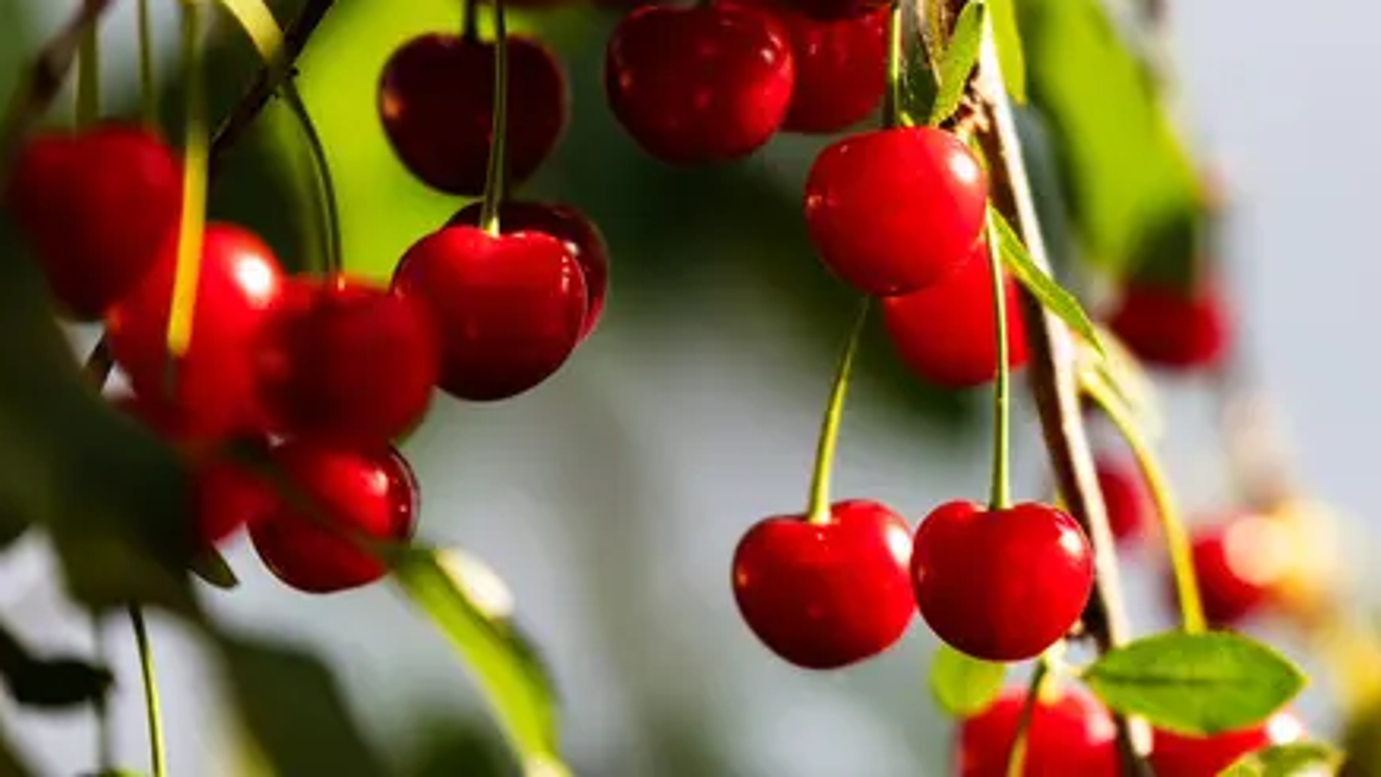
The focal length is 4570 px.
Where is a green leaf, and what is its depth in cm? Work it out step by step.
Pixel: (1196, 680)
Opposite edges: (1082, 674), (1303, 683)
Apparent size = sqrt((1303 - 1082)^2 + (683 - 674)^2) = 221 px
Real size: about 2.2 cm
Depth = focal length * real size / apparent size = 4570 * 2.2 / 221 = 45.5 cm
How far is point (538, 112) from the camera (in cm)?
46.3
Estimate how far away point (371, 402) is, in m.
0.386
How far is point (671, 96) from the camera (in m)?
0.454
